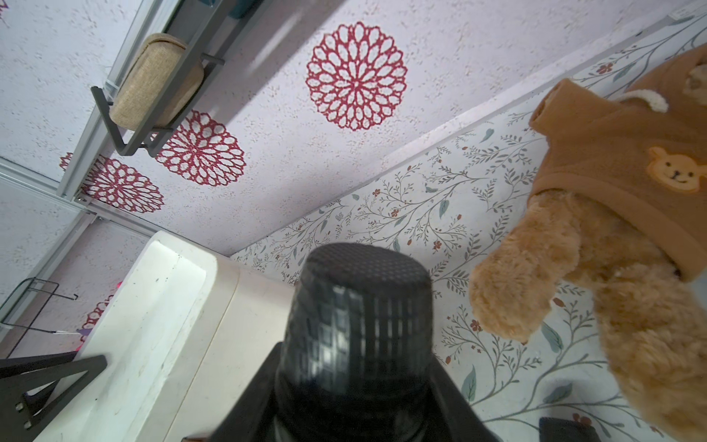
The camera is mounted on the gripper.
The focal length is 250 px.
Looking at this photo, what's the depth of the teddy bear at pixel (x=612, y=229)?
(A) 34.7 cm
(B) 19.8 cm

B

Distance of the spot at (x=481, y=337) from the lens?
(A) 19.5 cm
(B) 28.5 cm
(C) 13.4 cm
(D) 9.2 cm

B

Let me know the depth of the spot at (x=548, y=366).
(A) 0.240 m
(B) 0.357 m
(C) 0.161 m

A

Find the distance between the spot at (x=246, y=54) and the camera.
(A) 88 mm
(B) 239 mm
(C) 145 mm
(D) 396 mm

D

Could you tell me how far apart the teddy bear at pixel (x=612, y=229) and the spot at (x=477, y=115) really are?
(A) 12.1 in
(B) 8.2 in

A

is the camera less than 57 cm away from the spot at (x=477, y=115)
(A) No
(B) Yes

B

